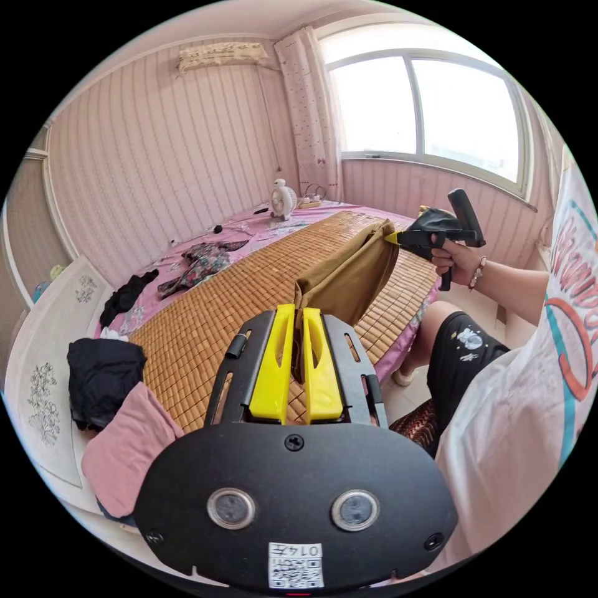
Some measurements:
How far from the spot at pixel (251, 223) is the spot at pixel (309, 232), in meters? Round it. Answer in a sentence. The distance of the spot at pixel (309, 232) from the spot at pixel (251, 223) is about 0.68 meters.
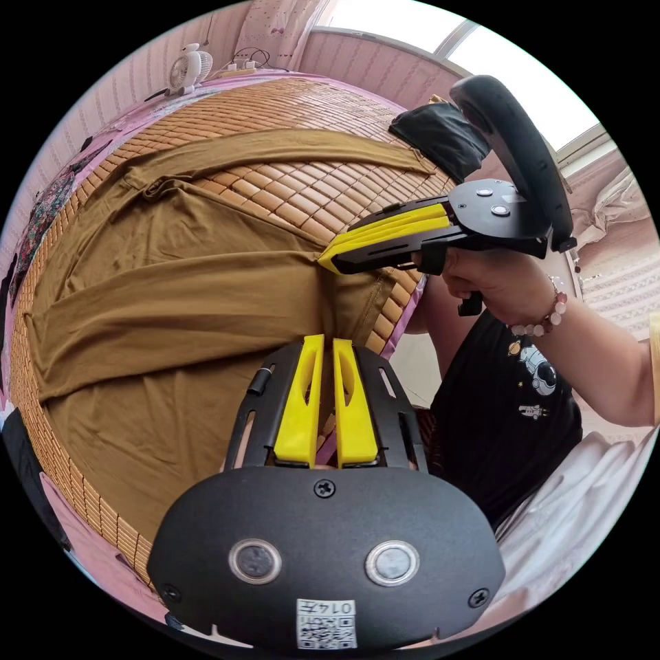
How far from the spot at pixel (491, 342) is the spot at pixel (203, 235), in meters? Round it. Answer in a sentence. The distance of the spot at pixel (203, 235) from the spot at pixel (491, 342) is about 0.38 meters.
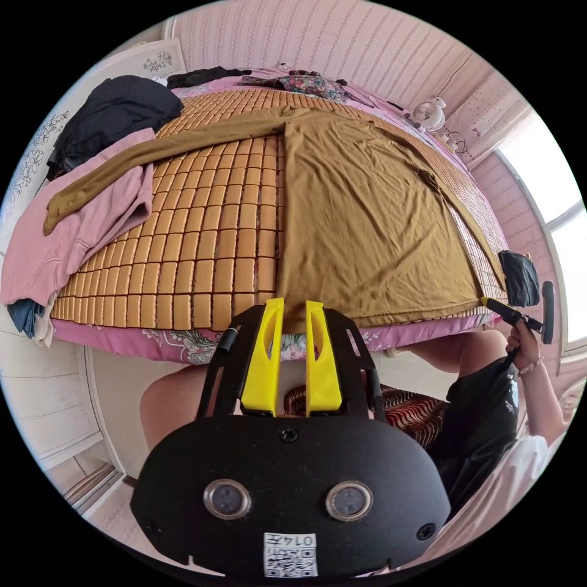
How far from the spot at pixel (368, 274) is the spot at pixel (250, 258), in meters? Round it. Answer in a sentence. The distance of the spot at pixel (250, 258) from the spot at pixel (368, 274) is about 0.16 meters.
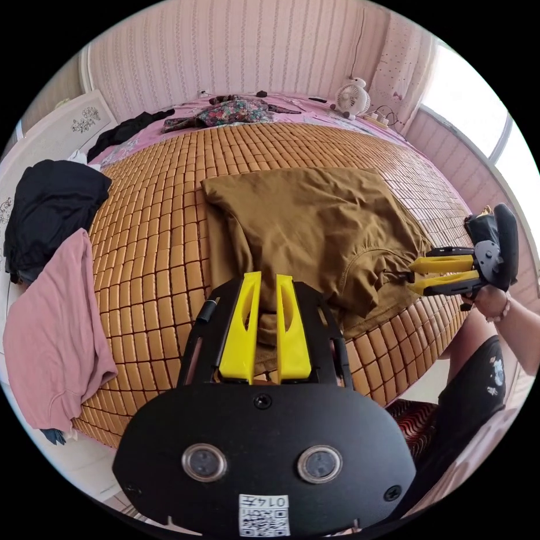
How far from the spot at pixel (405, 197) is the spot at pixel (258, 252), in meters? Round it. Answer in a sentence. The distance of the spot at pixel (258, 252) from the spot at pixel (405, 197) is about 0.50 meters.
